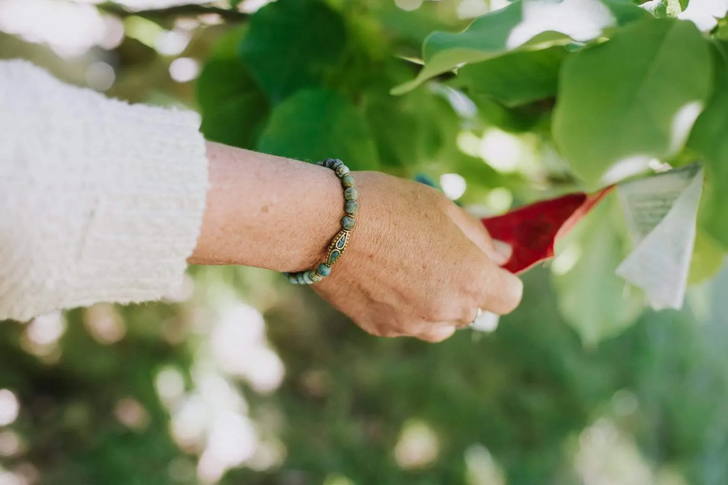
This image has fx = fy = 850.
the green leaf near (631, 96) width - 8.2 centimetres
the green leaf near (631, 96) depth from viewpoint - 38.2 centimetres
